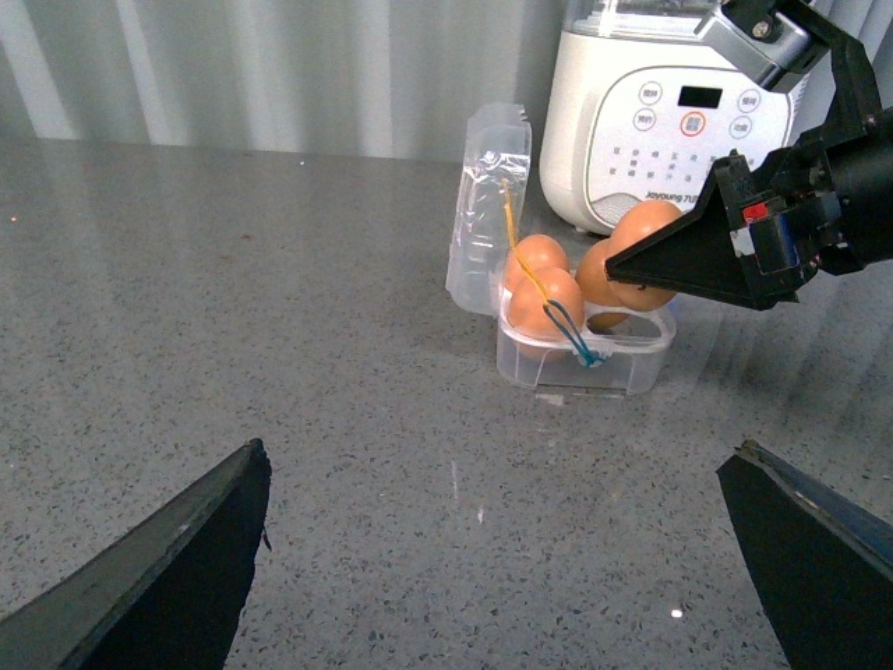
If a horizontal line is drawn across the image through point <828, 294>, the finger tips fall below it.
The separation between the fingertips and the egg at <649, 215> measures 21.6 cm.
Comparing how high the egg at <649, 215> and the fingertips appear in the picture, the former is higher.
